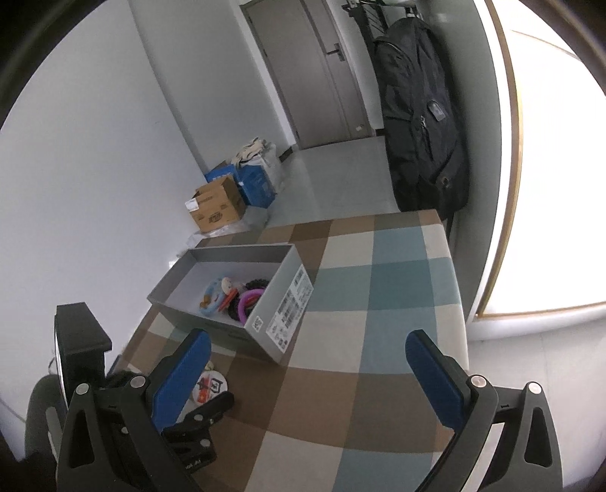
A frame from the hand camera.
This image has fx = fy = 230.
In this photo, of the spot at column 376, row 386 and the spot at column 192, row 377, the one closer to the camera is the spot at column 192, row 377.
The camera sees the spot at column 164, row 89 at a depth of thirty-six inches.
The spot at column 364, row 321 lies at a distance from the spot at column 316, row 149 of about ninety-six inches.
Of the spot at column 364, row 321 and the spot at column 351, row 426, the camera is closer to the spot at column 351, row 426.
The distance of the spot at column 351, row 426 from the spot at column 316, row 112 is about one hundred three inches.
The distance between the lens and the spot at column 316, row 149 is ninety inches.
The camera depth at the spot at column 316, row 112 is eighty-three inches.
